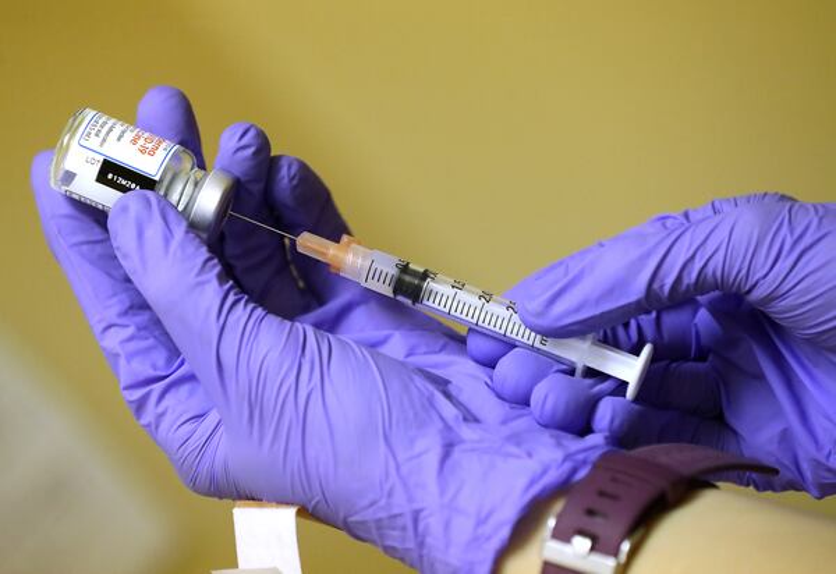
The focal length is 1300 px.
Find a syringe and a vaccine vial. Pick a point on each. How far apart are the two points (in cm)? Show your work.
Syringe: at (464, 304), depth ≈ 31.6 cm
Vaccine vial: at (137, 166), depth ≈ 29.3 cm
Difference across the image ≈ 8.1 cm
Depth difference = 31.6 - 29.3 = 2.3 cm
Distance = √(difference across the image² + depth difference²) = √(8.1² + 2.3²) = 8.4 cm
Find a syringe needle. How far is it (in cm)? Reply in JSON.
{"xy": [262, 225], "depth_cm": 32.2}
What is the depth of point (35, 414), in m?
0.360
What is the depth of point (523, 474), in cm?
27.3
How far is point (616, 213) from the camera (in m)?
0.414
